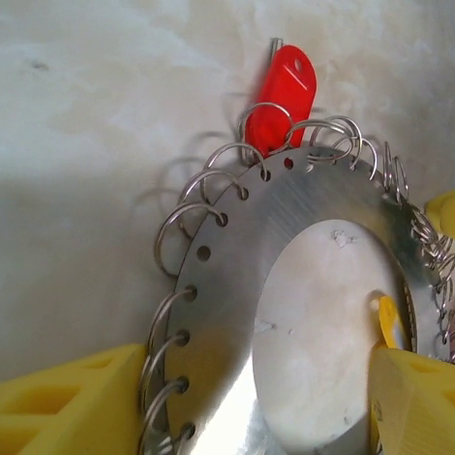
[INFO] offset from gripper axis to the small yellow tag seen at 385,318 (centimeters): 5.2 right, 3.2 down
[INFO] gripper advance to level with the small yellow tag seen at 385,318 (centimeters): 5.7
